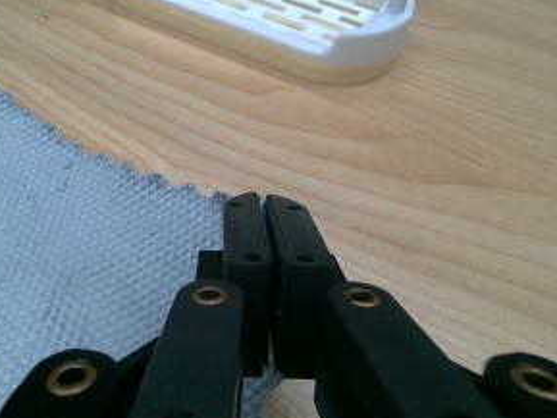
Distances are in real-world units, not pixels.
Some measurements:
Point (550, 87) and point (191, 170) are 167 millimetres apart.
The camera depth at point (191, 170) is 154 millimetres.
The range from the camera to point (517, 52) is 221 millimetres.
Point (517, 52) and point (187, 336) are 227 millimetres apart.
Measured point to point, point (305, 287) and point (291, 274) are 4 millimetres apart.
